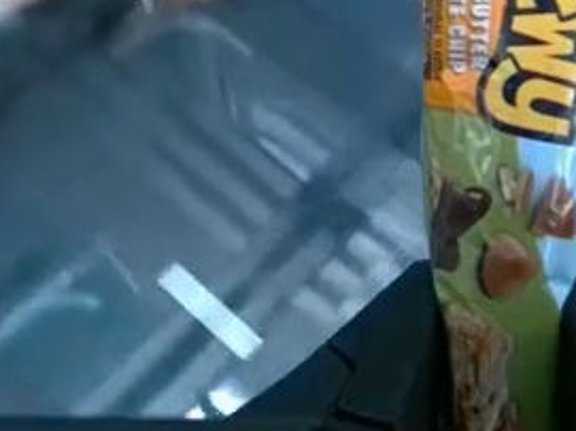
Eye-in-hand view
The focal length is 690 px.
[request] the depth at the point at [324, 56]?
[reply] 0.291 meters
[request] Which is the more faraway one, the point at [566, 30] or the point at [39, 13]?
[reply] the point at [39, 13]
[request] Calculate the distance from the point at [236, 90] to the point at [483, 181].
[reply] 0.218 meters
[request] Let me know how far beyond the point at [523, 415] the point at [226, 77] sits along the viewing direction.
[reply] 0.205 meters
